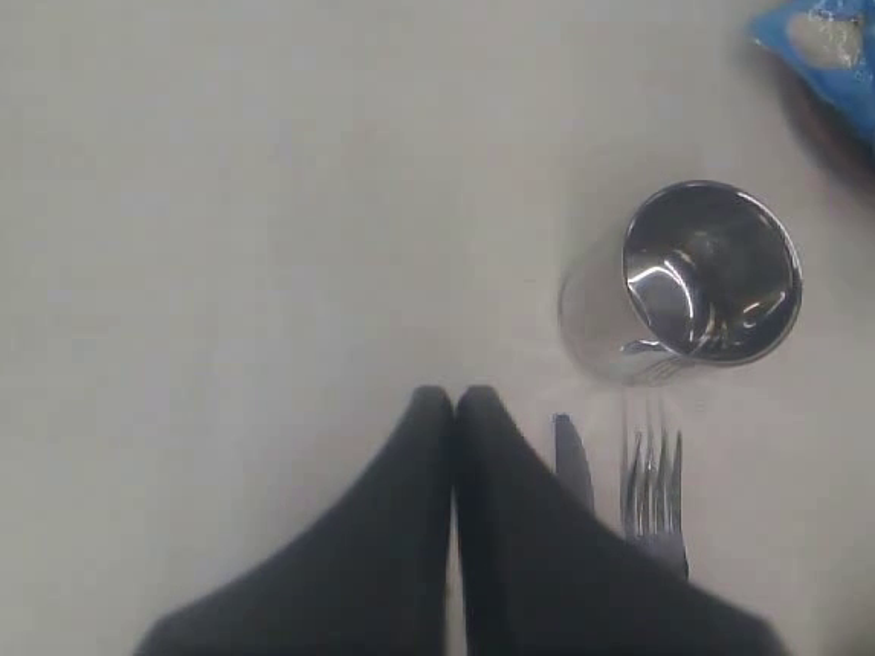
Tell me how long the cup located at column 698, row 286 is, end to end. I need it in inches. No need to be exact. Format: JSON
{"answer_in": 4}
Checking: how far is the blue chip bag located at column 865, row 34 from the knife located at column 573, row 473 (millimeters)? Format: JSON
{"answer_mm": 245}
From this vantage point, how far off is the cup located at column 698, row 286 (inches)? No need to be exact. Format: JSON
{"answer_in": 13}
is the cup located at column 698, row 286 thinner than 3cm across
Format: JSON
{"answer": false}
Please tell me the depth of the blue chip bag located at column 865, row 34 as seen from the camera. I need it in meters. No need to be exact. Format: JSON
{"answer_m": 0.36}
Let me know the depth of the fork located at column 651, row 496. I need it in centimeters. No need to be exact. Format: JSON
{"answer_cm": 32}
